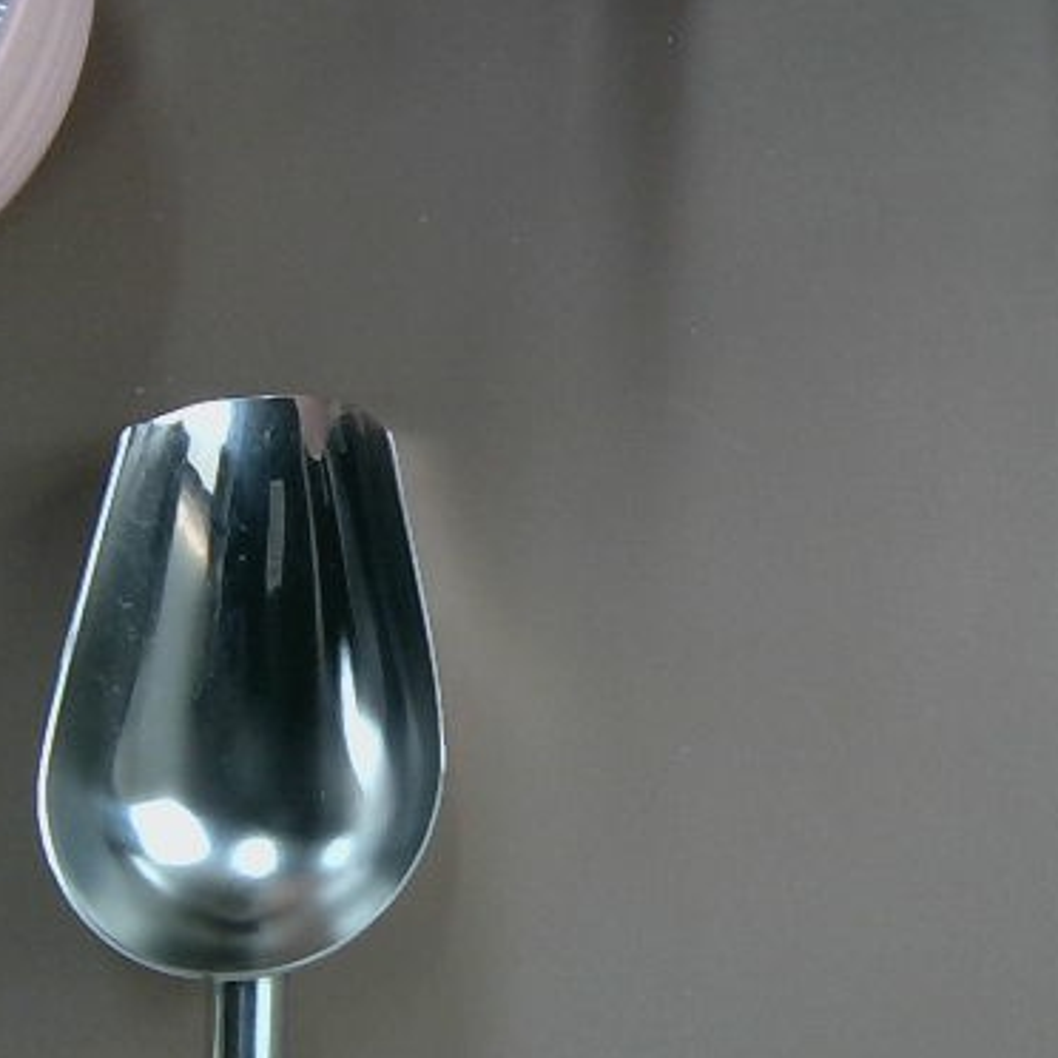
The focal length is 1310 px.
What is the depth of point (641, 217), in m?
0.362
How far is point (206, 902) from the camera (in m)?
0.326
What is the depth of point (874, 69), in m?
0.364
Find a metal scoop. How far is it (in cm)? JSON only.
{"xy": [243, 749], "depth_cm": 33.3}
